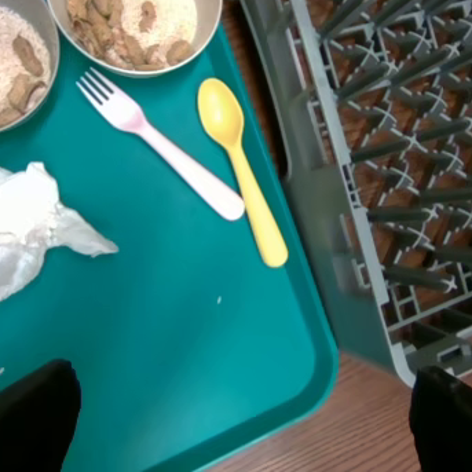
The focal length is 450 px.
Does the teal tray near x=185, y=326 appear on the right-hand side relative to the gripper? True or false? false
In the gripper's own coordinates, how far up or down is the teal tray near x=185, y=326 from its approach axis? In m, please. down: 0.159 metres
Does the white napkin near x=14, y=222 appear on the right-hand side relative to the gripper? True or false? false
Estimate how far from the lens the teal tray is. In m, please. 0.359 metres
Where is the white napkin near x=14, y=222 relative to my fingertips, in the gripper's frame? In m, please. left: 0.159 metres; down: 0.060 metres; forward: 0.204 metres
